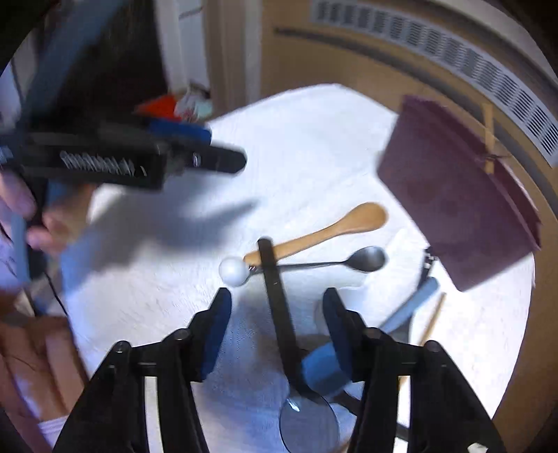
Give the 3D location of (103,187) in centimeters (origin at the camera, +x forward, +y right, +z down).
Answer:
(20.8, -23.0, -6.3)

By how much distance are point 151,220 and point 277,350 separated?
6.52 inches

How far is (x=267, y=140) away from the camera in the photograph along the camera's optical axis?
0.251 meters

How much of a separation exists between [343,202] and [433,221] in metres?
0.096

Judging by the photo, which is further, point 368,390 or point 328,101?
point 328,101

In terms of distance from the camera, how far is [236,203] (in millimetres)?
199

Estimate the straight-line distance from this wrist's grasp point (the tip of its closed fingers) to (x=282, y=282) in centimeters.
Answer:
3.3

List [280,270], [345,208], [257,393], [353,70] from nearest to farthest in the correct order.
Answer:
[257,393]
[280,270]
[345,208]
[353,70]

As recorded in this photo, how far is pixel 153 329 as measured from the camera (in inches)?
5.37

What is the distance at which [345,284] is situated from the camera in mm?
163

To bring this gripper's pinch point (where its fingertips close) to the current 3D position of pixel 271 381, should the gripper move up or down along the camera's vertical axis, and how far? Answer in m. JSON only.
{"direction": "down", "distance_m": 0.064}

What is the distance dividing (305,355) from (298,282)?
57 millimetres

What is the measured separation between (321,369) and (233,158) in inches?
5.66

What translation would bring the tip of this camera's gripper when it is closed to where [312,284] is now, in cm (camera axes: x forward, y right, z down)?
(3.3, 2.6, 0.1)

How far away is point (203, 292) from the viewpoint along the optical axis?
0.155 meters

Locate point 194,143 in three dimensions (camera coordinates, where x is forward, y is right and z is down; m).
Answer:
(0.104, -0.045, -0.051)

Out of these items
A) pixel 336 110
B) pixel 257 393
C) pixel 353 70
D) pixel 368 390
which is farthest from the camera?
pixel 353 70

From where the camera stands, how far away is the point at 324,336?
0.142 m

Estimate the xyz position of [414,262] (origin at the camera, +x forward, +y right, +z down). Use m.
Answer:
(0.173, 0.129, 0.025)

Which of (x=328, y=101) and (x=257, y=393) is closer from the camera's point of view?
(x=257, y=393)

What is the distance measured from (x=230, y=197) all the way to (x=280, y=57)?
0.553 metres

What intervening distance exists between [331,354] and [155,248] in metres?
0.167

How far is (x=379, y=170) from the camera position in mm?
217

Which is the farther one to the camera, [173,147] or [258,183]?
[258,183]

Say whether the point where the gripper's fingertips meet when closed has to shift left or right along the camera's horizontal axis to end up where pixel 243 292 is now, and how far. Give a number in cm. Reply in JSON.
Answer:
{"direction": "left", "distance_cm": 2.7}

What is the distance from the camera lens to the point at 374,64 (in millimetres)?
300

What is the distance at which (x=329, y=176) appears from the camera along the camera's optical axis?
22.2 centimetres
